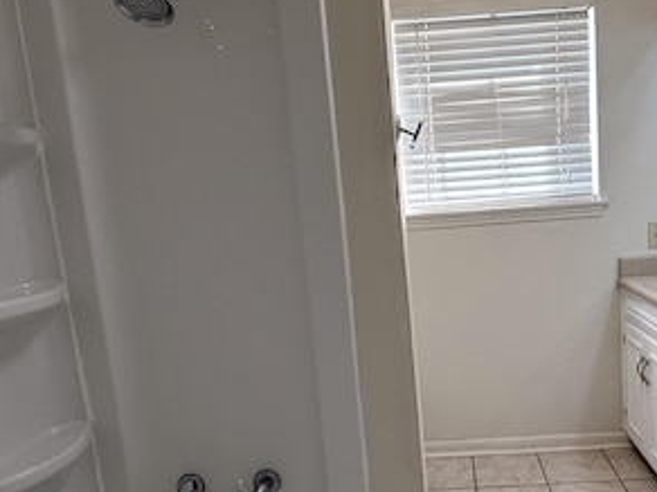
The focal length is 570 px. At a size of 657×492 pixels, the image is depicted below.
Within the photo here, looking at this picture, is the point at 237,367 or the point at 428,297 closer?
the point at 237,367

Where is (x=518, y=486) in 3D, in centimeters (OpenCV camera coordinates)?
(87, 109, 240)

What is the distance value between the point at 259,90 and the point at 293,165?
18 cm

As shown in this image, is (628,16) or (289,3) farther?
(628,16)

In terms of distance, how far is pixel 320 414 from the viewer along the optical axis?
4.65ft

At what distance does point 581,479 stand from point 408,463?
1.44m

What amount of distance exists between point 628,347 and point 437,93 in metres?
1.49

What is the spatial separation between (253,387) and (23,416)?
1.57 ft

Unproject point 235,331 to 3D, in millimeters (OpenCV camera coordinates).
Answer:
(-211, 213, 1442)

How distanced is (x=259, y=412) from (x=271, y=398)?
46 mm

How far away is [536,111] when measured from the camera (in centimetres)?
258

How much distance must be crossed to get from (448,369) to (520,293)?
0.52m

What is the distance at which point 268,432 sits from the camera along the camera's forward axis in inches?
57.3

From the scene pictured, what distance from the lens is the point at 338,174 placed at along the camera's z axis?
135 cm

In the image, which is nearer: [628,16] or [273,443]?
[273,443]

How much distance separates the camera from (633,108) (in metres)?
2.46

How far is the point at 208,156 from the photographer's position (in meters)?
1.41

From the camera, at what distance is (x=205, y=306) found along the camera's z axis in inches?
57.1

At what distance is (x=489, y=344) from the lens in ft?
8.81

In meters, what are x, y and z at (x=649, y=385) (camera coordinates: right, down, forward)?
(1.37, 0.60, 2.19)

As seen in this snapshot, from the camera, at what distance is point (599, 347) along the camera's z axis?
101 inches
